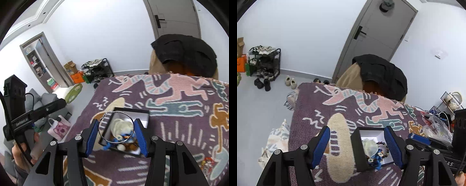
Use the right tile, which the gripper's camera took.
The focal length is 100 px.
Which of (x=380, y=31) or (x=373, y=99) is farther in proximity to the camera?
(x=380, y=31)

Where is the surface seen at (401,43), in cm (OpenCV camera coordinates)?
(88.9, -92.1, 147.1)

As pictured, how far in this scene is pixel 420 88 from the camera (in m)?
1.040

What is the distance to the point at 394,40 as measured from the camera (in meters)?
1.465

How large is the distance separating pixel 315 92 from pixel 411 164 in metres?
0.371

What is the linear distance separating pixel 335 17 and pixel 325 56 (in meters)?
0.660

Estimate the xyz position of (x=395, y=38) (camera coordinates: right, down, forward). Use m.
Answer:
(0.758, -0.992, 1.445)

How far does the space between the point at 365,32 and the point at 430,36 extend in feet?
3.248

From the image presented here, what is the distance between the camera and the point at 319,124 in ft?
0.902

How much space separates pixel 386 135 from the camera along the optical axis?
0.344 ft

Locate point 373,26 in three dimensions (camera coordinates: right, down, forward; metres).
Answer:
(0.327, -1.060, 1.281)

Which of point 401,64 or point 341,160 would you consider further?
point 401,64

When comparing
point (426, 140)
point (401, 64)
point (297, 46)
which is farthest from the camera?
point (401, 64)

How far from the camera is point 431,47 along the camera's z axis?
2.956 ft

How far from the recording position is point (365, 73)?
0.594 metres

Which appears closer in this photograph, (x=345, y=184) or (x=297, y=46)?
(x=345, y=184)

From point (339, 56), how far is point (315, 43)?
1.488 feet

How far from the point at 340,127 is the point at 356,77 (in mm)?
380

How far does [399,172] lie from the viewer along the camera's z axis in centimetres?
21.8

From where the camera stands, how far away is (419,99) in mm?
1028

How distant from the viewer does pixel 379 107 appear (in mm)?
463

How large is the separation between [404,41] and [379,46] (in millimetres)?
481

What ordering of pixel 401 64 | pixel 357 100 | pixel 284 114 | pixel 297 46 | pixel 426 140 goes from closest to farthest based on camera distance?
pixel 426 140 → pixel 357 100 → pixel 284 114 → pixel 297 46 → pixel 401 64
